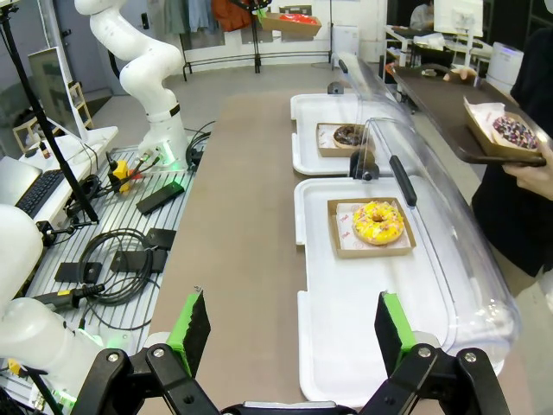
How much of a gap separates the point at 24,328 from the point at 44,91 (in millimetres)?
1039

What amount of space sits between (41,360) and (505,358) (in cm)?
72.7

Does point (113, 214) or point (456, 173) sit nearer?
point (113, 214)

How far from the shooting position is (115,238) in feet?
2.651

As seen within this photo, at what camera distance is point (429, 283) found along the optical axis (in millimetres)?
476

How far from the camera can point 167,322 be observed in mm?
469

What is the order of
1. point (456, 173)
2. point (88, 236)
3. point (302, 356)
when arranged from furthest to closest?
1. point (456, 173)
2. point (88, 236)
3. point (302, 356)

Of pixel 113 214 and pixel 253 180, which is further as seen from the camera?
pixel 113 214

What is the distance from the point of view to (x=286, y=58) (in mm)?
3800

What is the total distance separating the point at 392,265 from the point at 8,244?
0.600 meters

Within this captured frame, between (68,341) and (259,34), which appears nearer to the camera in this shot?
(68,341)

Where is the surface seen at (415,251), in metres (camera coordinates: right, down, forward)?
(0.250, 0.065, 0.527)

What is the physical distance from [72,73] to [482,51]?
205.87 inches

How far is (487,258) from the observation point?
307mm

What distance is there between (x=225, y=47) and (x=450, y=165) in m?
3.038

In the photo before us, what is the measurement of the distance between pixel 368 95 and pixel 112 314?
2.457 ft

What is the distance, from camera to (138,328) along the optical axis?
2.014ft

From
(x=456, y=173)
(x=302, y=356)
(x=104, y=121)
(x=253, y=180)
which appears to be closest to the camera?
(x=302, y=356)

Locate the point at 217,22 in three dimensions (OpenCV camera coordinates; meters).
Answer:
(-0.740, -2.383, 3.338)

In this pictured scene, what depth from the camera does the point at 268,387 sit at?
1.267 feet

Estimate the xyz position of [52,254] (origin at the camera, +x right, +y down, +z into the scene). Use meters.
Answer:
(-0.683, 0.120, 0.777)

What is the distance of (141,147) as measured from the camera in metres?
1.010

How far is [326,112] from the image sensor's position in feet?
3.090
